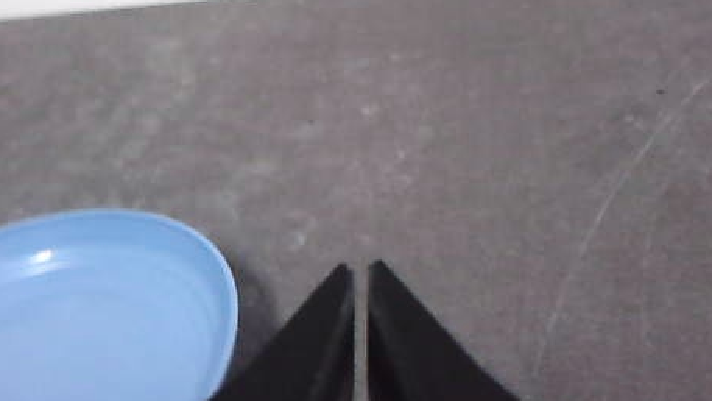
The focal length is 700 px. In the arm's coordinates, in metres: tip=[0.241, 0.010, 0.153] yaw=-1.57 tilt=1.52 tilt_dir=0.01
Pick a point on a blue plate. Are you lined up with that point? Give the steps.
Blue plate: at (31, 347)
Going straight down, the gripper lands: below the picture
Offset right in the picture ≈ -0.166 m
Offset up in the picture ≈ 0.143 m
Picture right, in the arm's axes = (cos(yaw), sin(yaw)) = (cos(-1.57), sin(-1.57)) = (0.001, -1.000)
Picture up, in the arm's axes = (-sin(yaw), cos(yaw)) = (1.000, 0.001)
Move = offset right × picture right + offset up × picture up = -0.166 × (0.001, -1.000) + 0.143 × (1.000, 0.001) = (0.143, 0.166) m
Goal = tip + move = (0.241, 0.010) + (0.143, 0.166) = (0.384, 0.176) m
Distance to move = √(0.143² + 0.166²) = 0.219 m
Lined up (within 0.02 m)? 0.219 ≥ 0.02, so no
